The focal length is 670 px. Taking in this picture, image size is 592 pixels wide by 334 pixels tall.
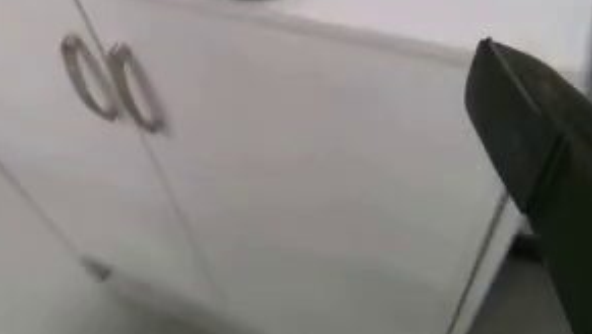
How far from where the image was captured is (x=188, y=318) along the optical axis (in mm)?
1097

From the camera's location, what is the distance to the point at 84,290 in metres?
1.113

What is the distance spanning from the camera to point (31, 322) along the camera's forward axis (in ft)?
3.613

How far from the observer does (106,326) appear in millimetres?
1094

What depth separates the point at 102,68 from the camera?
1.715ft

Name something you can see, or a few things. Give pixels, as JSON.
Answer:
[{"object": "handles", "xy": [123, 88]}]
